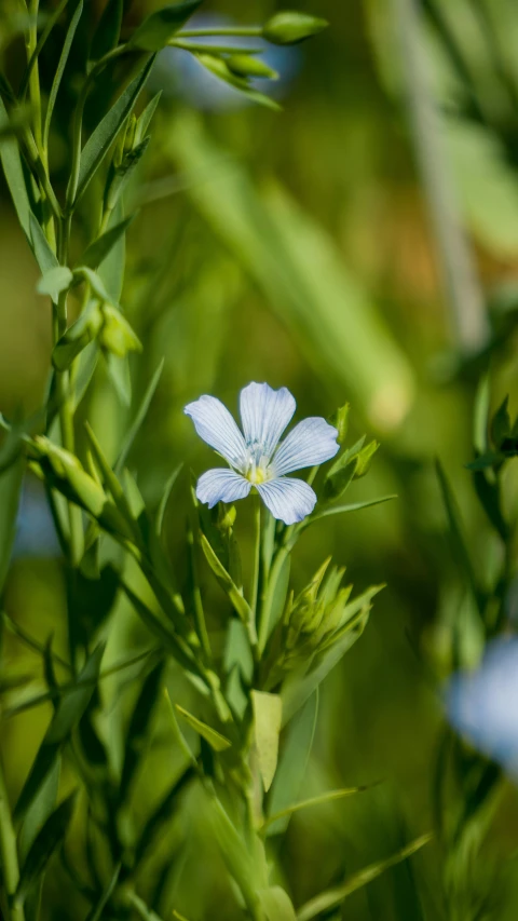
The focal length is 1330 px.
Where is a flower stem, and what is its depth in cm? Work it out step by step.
Position in the image: (256, 555)
Endpoints: (255, 621), (258, 496)
Size in the image = √((258 − 255)² + (621 − 496)²) = 125 px
Real size ≈ 1.6 cm
Depth = focal length × real size ÷ size in the image = 1330 × 1.6 ÷ 125 = 17.0 cm
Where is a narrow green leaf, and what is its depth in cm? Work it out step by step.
Position in the image: (59, 729)
Endpoints: (16, 817), (103, 645)
Size in the image = √((103 − 16)² + (817 − 645)²) = 193 px
Real size ≈ 2.6 cm
Depth = focal length × real size ÷ size in the image = 1330 × 2.6 ÷ 193 = 17.9 cm
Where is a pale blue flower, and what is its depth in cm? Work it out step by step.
Position in the image: (261, 450)
Endpoints: (189, 404), (315, 496)
Size in the image = √((315 − 189)² + (496 − 404)²) = 156 px
Real size ≈ 2.0 cm
Depth = focal length × real size ÷ size in the image = 1330 × 2.0 ÷ 156 = 17.1 cm
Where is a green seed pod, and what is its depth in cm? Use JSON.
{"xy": [291, 27], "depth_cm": 18.8}
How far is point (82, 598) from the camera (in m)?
0.195
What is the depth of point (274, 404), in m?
0.180
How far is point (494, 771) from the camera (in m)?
0.211
